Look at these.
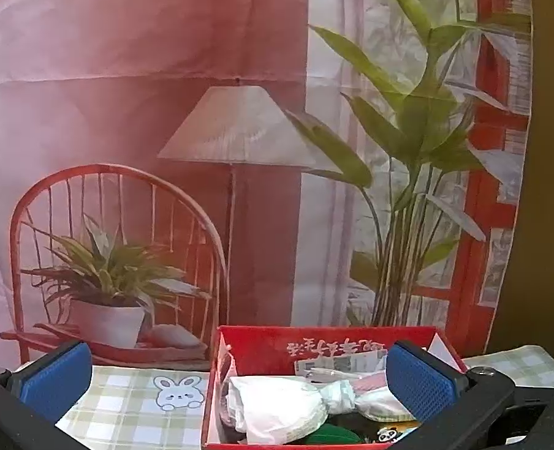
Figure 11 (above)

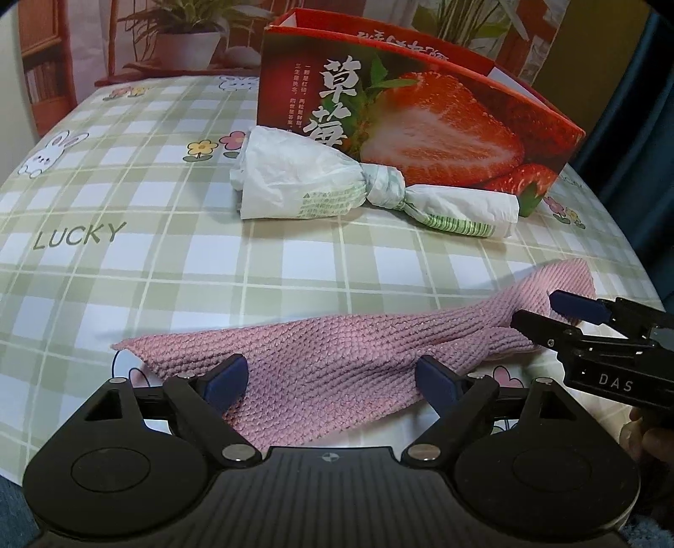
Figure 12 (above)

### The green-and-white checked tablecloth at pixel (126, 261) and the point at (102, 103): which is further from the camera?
The point at (102, 103).

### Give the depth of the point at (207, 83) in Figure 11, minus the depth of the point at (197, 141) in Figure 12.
38.9 centimetres.

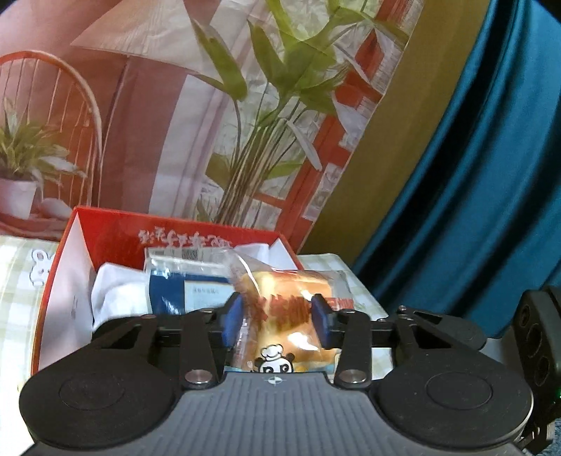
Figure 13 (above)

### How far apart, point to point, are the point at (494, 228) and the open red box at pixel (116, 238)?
Around 66.2 centimetres.

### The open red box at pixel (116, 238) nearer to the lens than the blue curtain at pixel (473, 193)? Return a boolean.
True

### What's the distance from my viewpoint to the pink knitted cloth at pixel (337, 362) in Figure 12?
Around 14.8 centimetres.

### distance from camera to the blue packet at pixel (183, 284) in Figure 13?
Around 26.2 centimetres.

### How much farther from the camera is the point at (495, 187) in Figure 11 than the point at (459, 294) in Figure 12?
49.5 centimetres.

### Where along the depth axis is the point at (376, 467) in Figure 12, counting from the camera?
Around 5.7 centimetres.

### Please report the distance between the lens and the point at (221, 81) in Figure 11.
Around 66.6 centimetres.

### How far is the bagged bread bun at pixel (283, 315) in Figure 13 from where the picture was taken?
Around 14.6 centimetres.

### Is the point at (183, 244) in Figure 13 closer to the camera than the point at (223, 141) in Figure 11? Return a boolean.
True

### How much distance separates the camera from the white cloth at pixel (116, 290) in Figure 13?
Around 24.4 centimetres.

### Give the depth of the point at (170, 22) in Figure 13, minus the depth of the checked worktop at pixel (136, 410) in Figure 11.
-30.5 centimetres.

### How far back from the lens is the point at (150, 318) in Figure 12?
Around 16.6 centimetres.

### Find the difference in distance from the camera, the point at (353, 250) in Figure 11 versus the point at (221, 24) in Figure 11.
Around 10.7 centimetres.

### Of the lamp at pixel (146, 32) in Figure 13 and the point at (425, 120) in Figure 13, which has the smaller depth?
The lamp at pixel (146, 32) in Figure 13.

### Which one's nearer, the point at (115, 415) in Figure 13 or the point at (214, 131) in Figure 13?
The point at (115, 415) in Figure 13.

